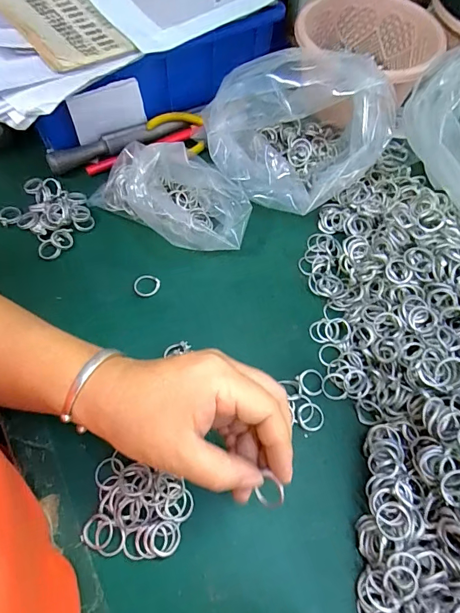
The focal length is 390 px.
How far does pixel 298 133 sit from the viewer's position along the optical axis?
416mm

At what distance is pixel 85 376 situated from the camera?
22.1 centimetres

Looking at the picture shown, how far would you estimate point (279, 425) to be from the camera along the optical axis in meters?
0.213

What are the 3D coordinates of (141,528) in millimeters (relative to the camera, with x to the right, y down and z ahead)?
(-59, 149, 264)

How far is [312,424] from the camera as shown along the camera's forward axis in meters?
0.307

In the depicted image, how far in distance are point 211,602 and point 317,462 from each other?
114 millimetres

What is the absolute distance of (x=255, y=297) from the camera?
1.178 feet

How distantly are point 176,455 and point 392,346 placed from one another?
193mm

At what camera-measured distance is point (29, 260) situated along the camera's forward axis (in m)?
0.363

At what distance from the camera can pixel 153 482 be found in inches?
10.73

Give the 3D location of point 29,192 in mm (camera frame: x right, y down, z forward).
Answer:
(-202, -115, 397)

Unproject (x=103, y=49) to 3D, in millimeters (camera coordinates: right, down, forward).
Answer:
(-114, -232, 356)

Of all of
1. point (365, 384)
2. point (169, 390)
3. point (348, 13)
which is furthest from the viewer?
point (348, 13)

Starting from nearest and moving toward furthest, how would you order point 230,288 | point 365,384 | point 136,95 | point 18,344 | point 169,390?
point 169,390
point 18,344
point 365,384
point 230,288
point 136,95

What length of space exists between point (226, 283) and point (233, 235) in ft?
0.144

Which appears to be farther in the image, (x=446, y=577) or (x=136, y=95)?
(x=136, y=95)

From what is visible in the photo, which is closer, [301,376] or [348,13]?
[301,376]

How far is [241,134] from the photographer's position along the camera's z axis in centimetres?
37.5

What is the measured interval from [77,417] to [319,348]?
201 millimetres

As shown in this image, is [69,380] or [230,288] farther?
[230,288]

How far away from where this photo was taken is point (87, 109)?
0.392 metres

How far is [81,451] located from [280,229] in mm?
264

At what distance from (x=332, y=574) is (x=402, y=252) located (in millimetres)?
245
